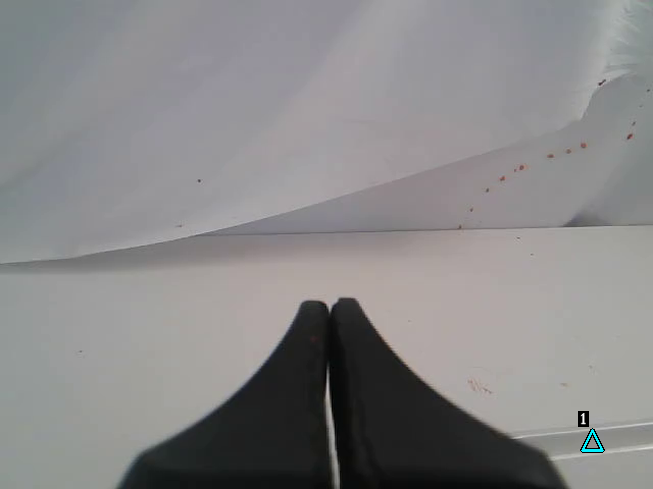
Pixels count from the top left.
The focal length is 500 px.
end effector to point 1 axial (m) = 0.196
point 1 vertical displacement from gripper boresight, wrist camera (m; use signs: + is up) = -0.214
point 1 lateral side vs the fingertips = right
